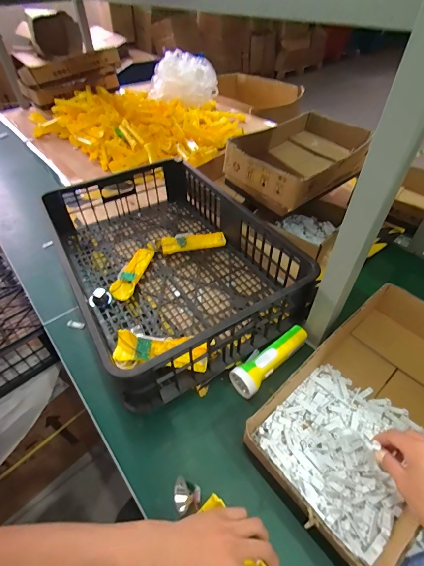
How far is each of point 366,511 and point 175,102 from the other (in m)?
1.675

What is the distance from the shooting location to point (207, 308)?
0.651 meters

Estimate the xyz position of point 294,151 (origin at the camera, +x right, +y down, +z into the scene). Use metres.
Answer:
(0.245, -0.392, 0.891)

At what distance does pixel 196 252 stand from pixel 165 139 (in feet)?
2.018

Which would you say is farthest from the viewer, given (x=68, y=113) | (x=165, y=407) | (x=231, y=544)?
(x=68, y=113)

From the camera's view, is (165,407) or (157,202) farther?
(157,202)

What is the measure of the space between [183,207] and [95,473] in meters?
1.016

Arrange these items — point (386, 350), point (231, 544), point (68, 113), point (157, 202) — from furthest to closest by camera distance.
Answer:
point (68, 113)
point (157, 202)
point (386, 350)
point (231, 544)

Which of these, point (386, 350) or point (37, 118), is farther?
point (37, 118)

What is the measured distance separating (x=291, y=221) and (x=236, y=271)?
0.269m

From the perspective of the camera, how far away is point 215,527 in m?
0.347

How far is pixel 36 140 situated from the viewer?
4.291 feet

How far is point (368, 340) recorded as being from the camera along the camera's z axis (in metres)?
0.590

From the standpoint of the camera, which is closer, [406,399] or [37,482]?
[406,399]

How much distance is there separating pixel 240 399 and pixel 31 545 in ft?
1.082

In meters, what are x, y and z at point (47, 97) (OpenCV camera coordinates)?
(-0.757, -0.855, 1.377)

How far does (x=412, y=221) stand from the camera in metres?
0.818

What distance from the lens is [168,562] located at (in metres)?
0.322

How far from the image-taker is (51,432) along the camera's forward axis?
0.932 metres

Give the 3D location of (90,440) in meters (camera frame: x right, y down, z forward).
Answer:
(-0.450, 0.583, 1.111)

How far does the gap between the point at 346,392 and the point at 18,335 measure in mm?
746

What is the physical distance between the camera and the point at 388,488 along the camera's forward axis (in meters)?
0.423

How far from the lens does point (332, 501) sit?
0.406m
